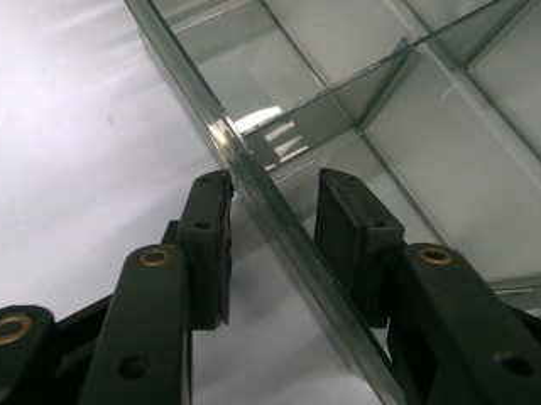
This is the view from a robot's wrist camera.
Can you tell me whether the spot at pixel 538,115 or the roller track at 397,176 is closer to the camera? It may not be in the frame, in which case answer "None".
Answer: None
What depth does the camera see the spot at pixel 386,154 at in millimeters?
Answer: 120 mm
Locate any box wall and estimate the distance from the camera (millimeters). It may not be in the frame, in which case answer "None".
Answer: 266,198, 73 mm
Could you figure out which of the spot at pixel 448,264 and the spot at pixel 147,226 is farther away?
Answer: The spot at pixel 147,226
